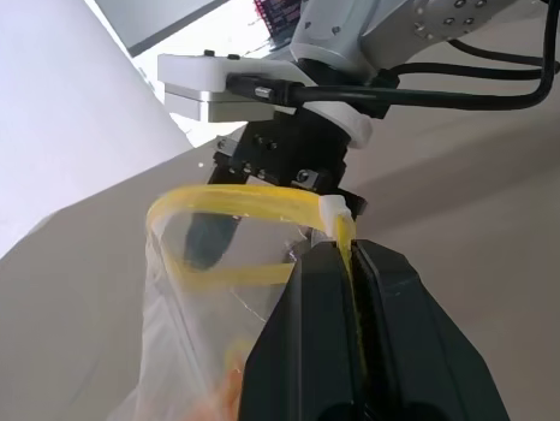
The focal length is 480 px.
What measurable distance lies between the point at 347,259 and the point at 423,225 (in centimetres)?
16.6

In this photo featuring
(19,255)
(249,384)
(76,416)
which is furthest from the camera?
(19,255)

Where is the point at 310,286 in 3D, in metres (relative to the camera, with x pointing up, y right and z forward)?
(-0.012, 0.005, 0.075)

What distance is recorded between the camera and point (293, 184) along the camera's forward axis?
234 millimetres

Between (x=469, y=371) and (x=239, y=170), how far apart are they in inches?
7.63

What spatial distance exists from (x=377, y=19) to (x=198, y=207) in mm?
150

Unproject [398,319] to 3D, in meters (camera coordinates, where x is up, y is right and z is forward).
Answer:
(-0.016, 0.017, 0.068)

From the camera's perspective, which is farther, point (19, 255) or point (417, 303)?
point (19, 255)

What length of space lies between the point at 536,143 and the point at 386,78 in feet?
0.30

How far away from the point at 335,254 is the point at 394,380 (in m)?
0.03

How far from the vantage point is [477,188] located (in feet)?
0.82

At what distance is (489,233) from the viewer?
0.22 metres

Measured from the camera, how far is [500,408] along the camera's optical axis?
5.9 centimetres

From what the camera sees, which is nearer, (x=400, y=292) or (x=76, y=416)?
(x=400, y=292)

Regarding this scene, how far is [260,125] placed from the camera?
23.9 cm

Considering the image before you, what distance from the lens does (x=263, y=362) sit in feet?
0.22

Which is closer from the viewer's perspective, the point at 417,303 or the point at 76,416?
the point at 417,303

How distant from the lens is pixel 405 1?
229 millimetres

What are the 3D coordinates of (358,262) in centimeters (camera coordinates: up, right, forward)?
(-1.0, 1.4, 8.6)

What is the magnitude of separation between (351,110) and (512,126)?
12.0 centimetres

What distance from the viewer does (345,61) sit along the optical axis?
24.3 centimetres

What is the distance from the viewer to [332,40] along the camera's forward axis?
0.789ft

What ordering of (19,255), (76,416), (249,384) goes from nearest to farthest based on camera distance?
(249,384) → (76,416) → (19,255)
